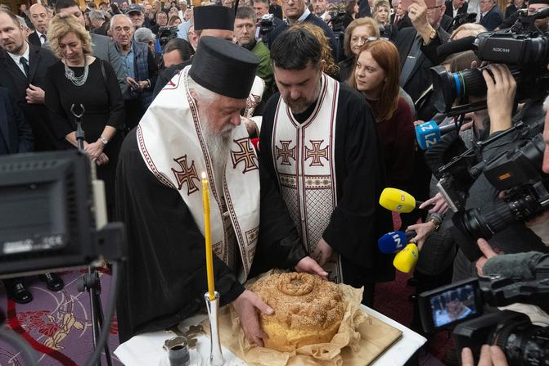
Of the tall yellow candle at (208, 233) and the point at (335, 125), is the latter farther from the camera? Reply YES or NO.
YES

Estimate the distance from the camera to the point at (44, 169). In cm, please.
55.4cm

If I'm looking through this camera, how far away is the silver candlestick at (213, 334)? In cm, please.
115.8cm

Would the point at (299, 365) be more than 170cm from the camera in this shot? Reply YES or NO.
NO

How far away does the point at (209, 79) sit from the point where this was shot? In cm, please.
130.8cm

